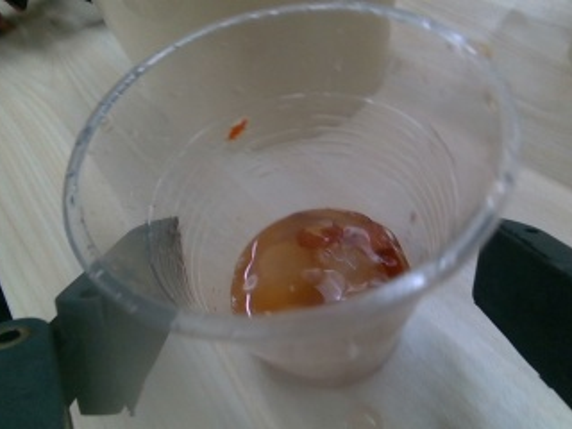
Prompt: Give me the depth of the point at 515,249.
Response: Maybe 80 millimeters.

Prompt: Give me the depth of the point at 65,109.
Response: Maybe 246 millimeters.

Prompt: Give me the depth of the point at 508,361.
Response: Maybe 123 millimeters.

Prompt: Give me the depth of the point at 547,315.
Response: Maybe 72 millimeters.

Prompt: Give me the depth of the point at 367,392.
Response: Maybe 126 millimeters.

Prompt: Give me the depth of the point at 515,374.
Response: Maybe 121 millimeters.

